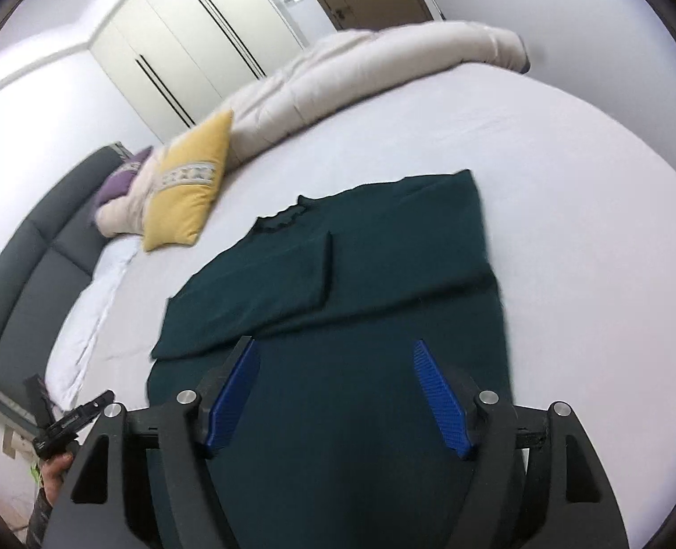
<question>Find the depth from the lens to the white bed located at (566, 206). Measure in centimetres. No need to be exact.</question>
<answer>20 cm</answer>
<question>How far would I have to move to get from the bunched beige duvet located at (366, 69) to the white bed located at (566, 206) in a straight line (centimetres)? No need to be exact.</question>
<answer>60 cm</answer>
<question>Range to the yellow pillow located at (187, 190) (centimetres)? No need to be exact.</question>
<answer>62 cm</answer>
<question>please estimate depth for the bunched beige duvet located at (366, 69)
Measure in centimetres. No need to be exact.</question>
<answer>56 cm</answer>
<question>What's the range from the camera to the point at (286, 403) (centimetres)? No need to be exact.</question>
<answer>22 cm</answer>
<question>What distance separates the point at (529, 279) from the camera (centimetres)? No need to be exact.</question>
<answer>19 cm</answer>
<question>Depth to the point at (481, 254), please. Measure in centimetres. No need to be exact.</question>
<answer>21 cm</answer>
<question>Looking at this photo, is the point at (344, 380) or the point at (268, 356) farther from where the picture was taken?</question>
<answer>the point at (268, 356)</answer>
